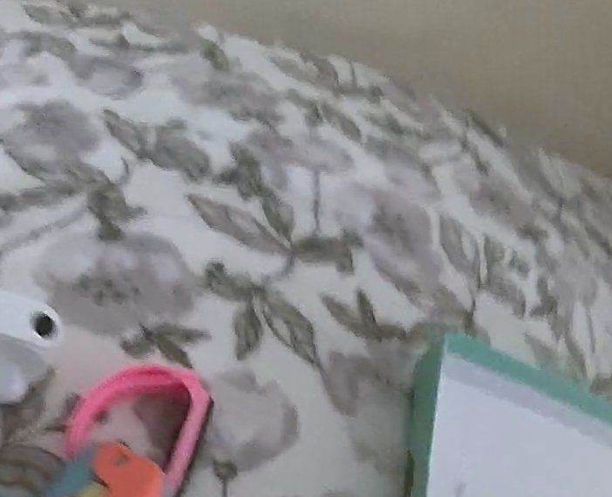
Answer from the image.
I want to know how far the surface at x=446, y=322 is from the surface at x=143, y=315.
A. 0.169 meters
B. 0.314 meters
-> A
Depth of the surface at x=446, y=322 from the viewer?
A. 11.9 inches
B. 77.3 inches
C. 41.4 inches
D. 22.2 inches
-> A
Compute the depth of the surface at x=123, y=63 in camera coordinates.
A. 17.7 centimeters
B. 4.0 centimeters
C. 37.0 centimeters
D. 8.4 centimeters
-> C
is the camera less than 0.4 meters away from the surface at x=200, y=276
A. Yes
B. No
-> A
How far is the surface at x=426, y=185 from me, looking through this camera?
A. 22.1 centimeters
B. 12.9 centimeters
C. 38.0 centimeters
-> C
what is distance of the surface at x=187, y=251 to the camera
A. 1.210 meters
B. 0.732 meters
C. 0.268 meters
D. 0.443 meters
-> C
